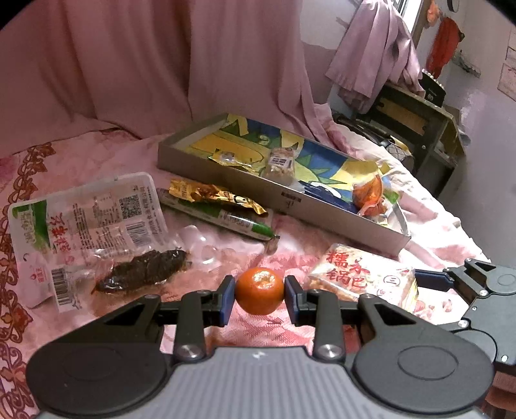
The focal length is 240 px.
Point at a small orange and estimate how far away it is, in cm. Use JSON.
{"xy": [260, 290], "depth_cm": 13.6}
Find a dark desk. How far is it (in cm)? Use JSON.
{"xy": [419, 129], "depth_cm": 69.8}
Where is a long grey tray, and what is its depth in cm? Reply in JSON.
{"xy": [290, 200], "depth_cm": 27.9}
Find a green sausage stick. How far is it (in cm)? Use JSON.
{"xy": [226, 219], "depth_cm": 24.1}
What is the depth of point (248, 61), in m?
0.47
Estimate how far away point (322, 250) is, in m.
0.27
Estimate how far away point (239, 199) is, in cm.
26.1
